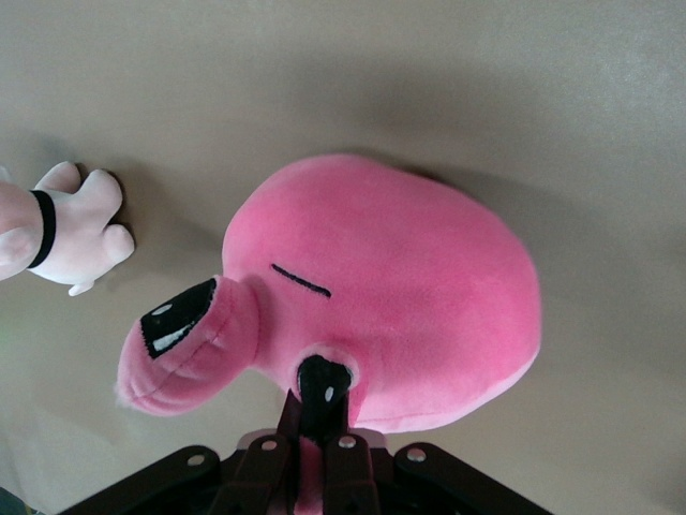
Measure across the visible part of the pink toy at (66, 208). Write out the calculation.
True size ≈ 12.2 cm
Edges: (66, 163), (66, 283)
Apparent size = 283 - 163 = 120 px
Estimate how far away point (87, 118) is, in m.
0.402
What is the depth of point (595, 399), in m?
0.320
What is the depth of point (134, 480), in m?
0.102
